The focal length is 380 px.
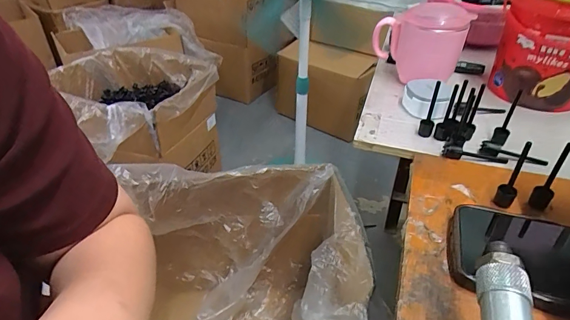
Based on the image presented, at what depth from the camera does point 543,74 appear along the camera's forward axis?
1.400ft

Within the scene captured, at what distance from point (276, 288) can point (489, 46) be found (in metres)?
0.707

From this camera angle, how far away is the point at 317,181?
0.801 meters

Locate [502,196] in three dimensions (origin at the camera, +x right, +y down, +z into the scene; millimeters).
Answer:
(186, 31, 324)

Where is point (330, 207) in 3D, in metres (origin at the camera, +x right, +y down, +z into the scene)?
(0.098, 0.103, 0.825)

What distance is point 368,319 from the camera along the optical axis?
54.2 cm

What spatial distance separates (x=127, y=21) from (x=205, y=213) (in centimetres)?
115.7

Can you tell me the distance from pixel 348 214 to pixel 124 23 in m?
1.384

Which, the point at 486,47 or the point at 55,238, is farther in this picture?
the point at 486,47

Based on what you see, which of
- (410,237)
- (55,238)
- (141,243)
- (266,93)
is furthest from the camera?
(266,93)

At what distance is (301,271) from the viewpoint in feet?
3.044

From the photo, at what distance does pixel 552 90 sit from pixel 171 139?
88.3cm

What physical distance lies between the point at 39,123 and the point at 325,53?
1468mm

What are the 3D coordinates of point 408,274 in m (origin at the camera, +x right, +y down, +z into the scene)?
(0.088, 0.082, 0.272)

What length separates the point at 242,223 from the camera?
2.896 ft

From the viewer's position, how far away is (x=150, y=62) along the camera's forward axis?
132.2 centimetres

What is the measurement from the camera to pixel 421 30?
45.7 cm

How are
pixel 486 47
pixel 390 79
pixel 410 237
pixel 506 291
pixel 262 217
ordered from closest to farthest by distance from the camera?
pixel 506 291 → pixel 410 237 → pixel 390 79 → pixel 486 47 → pixel 262 217

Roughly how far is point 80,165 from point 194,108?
925 millimetres

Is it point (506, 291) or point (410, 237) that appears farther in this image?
point (410, 237)

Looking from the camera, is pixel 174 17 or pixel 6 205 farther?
pixel 174 17

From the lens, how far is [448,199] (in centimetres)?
33.2

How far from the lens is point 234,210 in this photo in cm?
86.6
